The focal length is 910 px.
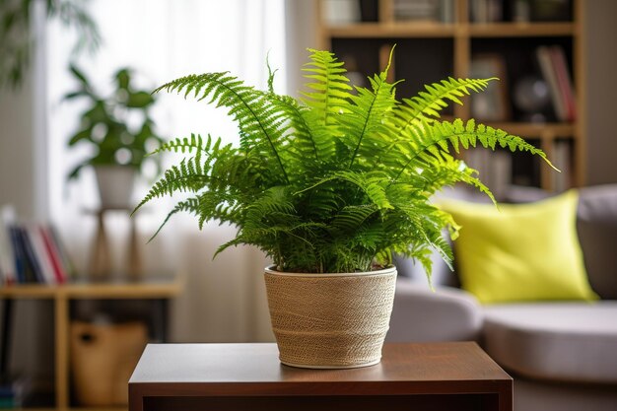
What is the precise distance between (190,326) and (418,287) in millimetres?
1357

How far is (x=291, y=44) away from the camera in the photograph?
3.79 metres

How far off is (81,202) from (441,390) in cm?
259

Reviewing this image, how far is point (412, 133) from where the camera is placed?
1.42 m

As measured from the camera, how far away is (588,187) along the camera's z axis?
3938 millimetres

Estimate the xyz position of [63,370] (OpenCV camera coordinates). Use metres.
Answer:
(-0.88, 0.59, 3.29)

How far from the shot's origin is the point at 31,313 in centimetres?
377

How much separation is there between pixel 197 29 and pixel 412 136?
2.48 m

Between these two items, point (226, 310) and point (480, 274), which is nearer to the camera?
point (480, 274)

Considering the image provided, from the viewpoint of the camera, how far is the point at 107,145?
10.9 feet

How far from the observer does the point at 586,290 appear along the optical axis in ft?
10.3

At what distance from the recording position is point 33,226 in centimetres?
337

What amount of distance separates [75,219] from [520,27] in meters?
1.98

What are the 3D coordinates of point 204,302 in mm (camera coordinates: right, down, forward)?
(-437, 406, 3826)

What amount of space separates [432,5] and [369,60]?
0.40 metres

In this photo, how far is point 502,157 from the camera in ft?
12.6

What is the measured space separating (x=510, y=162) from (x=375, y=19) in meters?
0.86

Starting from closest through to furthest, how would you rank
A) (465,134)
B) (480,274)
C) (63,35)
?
(465,134)
(480,274)
(63,35)

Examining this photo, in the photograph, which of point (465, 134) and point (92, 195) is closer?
point (465, 134)

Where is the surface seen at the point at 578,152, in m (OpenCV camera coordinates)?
(1.10, -0.22, 3.70)

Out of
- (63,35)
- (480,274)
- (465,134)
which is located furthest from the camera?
(63,35)

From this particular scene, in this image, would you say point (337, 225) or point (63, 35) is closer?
point (337, 225)

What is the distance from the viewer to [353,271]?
145cm
